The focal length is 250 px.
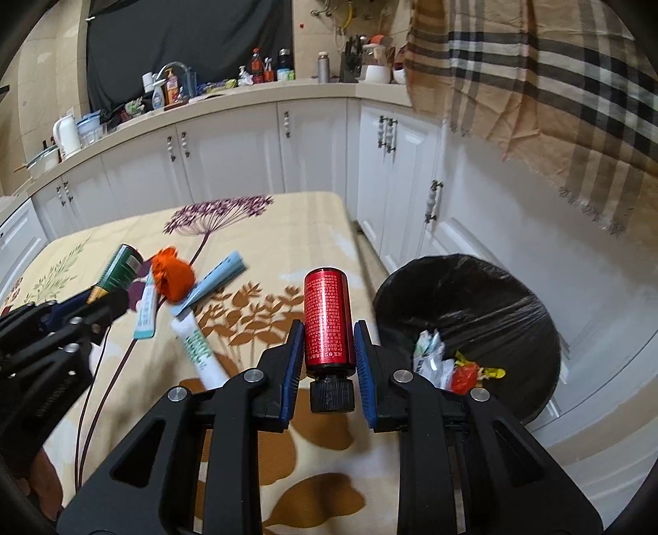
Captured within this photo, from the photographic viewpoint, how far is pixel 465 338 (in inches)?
13.65

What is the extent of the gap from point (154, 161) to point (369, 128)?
93.3 centimetres

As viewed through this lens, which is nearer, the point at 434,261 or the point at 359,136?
the point at 434,261

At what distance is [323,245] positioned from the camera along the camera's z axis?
265 millimetres

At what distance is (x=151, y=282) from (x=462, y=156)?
57.9 cm

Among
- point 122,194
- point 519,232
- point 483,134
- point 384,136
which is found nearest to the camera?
point 483,134

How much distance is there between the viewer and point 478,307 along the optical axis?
14.21 inches

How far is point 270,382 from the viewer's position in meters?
0.08

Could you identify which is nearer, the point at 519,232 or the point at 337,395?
the point at 337,395

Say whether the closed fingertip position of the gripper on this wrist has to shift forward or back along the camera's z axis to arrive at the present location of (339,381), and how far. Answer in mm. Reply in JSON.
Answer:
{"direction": "back", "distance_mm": 28}

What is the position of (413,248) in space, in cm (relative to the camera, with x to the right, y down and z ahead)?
(25.9, -5.3, 76.3)

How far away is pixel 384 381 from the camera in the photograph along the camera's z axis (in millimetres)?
79

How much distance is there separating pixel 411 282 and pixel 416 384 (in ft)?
0.99

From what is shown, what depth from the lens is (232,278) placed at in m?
0.23

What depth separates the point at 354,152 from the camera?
1.07 meters

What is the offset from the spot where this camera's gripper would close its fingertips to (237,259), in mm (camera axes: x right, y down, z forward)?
(-90, -42, 104)

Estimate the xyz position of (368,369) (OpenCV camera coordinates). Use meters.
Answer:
(0.014, 0.037, 0.085)

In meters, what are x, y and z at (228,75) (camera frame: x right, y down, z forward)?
(-0.610, -1.144, 1.119)

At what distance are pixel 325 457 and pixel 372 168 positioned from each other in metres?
1.00

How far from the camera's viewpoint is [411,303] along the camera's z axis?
1.229 feet

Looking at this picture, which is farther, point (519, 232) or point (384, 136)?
point (384, 136)

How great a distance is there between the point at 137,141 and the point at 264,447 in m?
1.21

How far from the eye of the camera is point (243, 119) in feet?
2.83

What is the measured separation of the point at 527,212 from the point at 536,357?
23.4cm

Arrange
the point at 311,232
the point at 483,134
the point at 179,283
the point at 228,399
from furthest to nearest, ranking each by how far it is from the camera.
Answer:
the point at 483,134 > the point at 311,232 > the point at 179,283 > the point at 228,399

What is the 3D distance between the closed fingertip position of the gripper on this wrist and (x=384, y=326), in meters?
0.20

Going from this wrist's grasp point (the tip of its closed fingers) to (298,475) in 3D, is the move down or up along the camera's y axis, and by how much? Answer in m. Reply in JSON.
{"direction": "down", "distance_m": 0.082}
